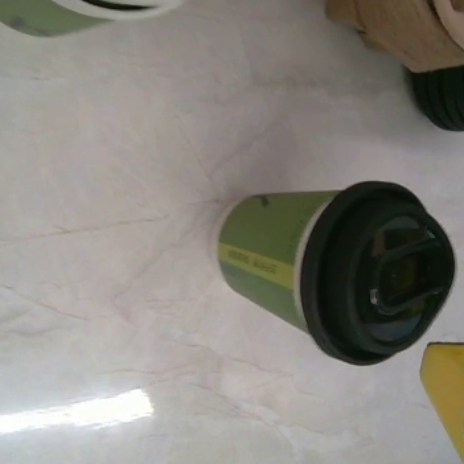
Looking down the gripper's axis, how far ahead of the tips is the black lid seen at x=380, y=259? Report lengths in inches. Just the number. 4.9
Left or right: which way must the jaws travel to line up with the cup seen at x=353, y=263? right
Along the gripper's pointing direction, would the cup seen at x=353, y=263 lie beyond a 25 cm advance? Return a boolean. false
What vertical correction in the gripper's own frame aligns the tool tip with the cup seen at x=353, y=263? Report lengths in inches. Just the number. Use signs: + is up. -1.8
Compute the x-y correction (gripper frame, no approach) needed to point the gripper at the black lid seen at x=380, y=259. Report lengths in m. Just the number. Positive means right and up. (0.070, -0.047)
